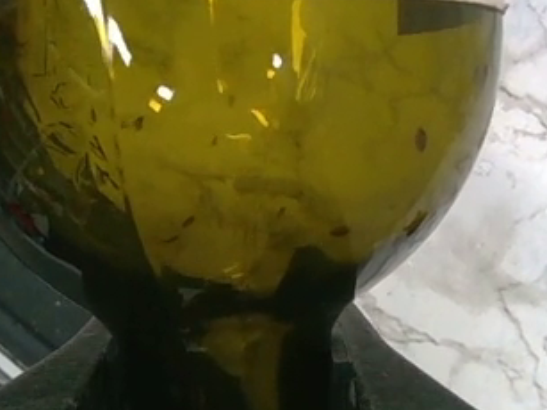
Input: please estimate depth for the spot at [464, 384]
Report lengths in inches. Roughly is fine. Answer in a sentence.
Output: Along the camera's viewing axis, the spot at [464, 384] is 15 inches out.
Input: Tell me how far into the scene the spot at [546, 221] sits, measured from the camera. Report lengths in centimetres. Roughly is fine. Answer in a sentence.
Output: The distance between the lens and the spot at [546, 221] is 37 centimetres.
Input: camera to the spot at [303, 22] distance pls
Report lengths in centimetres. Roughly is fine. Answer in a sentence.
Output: The z-distance from the camera to the spot at [303, 22] is 9 centimetres.
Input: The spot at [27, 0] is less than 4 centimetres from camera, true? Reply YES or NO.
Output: NO
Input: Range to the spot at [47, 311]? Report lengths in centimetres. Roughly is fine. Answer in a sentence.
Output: The camera is separated from the spot at [47, 311] by 41 centimetres.
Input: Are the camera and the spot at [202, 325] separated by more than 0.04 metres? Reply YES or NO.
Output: YES
